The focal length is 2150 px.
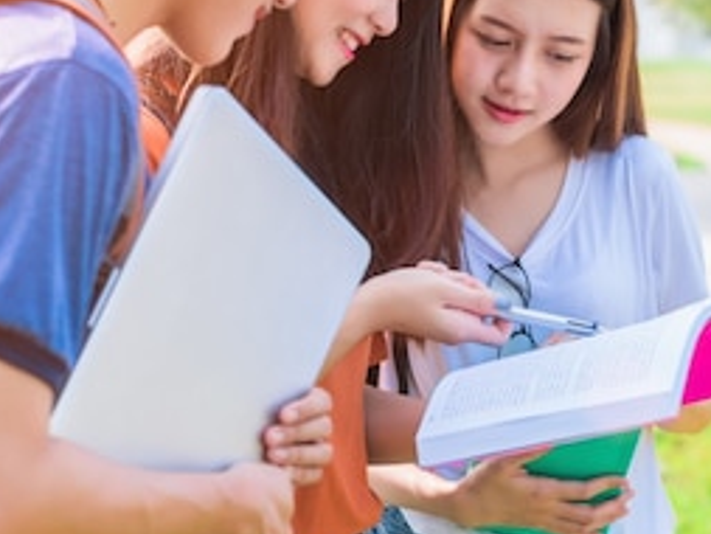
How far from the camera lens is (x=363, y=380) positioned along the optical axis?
2.27 m

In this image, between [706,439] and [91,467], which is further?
[706,439]

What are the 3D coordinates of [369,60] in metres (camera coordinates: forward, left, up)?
(2.43, -0.02, 0.23)

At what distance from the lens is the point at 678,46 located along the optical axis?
6192 cm

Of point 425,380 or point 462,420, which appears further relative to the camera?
point 425,380

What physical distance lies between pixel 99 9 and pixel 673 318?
71 cm

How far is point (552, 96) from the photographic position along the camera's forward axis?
99.3 inches

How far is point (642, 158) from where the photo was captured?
2.61m

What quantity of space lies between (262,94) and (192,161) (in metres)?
0.68

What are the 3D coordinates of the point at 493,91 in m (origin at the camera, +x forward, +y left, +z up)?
(2.53, -0.16, 0.21)

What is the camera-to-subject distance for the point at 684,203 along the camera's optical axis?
2.58m

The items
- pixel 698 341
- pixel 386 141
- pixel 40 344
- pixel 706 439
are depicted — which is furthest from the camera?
pixel 706 439

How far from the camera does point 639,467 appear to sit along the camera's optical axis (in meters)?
2.60

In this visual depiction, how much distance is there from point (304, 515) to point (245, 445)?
0.39 meters

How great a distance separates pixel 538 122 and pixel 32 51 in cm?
118

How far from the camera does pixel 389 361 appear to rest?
252cm

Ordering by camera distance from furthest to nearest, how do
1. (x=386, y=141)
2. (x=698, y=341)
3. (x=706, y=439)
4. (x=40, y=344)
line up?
(x=706, y=439)
(x=386, y=141)
(x=698, y=341)
(x=40, y=344)

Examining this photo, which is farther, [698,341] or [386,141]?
[386,141]

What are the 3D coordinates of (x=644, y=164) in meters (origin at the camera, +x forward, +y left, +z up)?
(2.61, -0.35, 0.12)

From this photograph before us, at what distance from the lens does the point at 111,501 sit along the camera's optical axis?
4.83 feet

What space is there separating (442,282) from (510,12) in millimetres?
522

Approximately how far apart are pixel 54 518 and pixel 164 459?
16 cm

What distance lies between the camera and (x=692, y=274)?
8.37 ft
